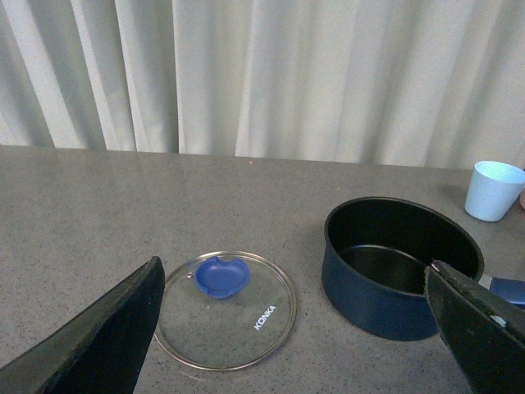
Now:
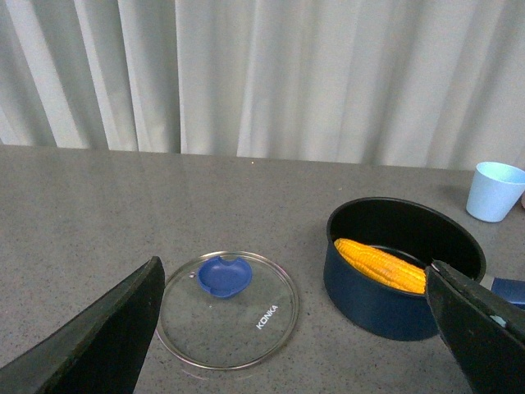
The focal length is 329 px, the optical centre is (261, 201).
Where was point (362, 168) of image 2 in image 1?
[361, 168]
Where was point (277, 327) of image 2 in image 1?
[275, 327]
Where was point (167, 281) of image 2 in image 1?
[166, 281]
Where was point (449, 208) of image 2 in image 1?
[448, 207]
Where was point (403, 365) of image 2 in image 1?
[401, 365]
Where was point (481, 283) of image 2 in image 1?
[479, 283]
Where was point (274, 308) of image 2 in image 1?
[272, 308]
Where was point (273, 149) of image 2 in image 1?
[272, 149]
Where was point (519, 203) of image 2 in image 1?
[518, 202]
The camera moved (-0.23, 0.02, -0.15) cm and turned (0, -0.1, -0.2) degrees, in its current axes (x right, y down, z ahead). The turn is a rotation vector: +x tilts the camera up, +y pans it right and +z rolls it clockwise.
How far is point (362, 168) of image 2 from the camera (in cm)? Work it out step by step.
Same point in image 1: (361, 168)
Lens distortion: small
With the camera's turn undone = (361, 168) rotated by (0, 0.1, 0.2) degrees = (362, 168)
Shift in x = 362 - 362 = 0 px, too small to triangulate
Estimated depth ≈ 70.9 cm
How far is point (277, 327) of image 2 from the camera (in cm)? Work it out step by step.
Same point in image 1: (275, 327)
Lens distortion: small
With the camera's turn undone = (275, 327) rotated by (0, 0.1, 0.2) degrees = (275, 327)
Shift in x = 275 - 277 = -2 px, too small to triangulate
Estimated depth ≈ 35.9 cm
